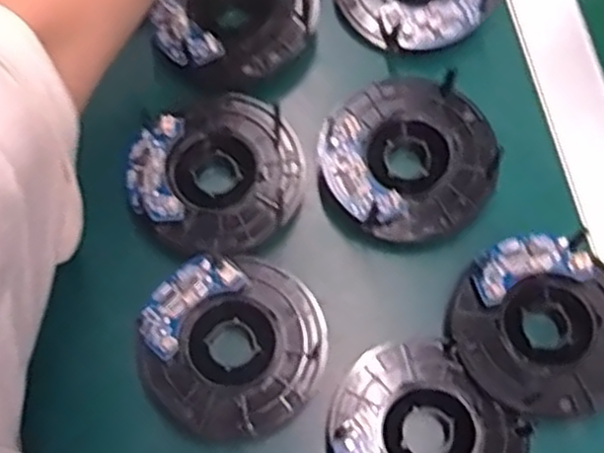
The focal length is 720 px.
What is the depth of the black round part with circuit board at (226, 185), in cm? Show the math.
Endpoints: (125, 174), (306, 174)
Real span ≈ 10.6 cm
Span in pixels = 306 - 125 = 181 px
Distance = focal length · real span / span in pixels = 720 · 10.6 / 181 = 42.2 cm
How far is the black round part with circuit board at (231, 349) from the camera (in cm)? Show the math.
Endpoints: (136, 349), (328, 349)
Real span ≈ 10.7 cm
Span in pixels = 328 - 136 = 192 px
Distance = focal length · real span / span in pixels = 720 · 10.7 / 192 = 40.1 cm
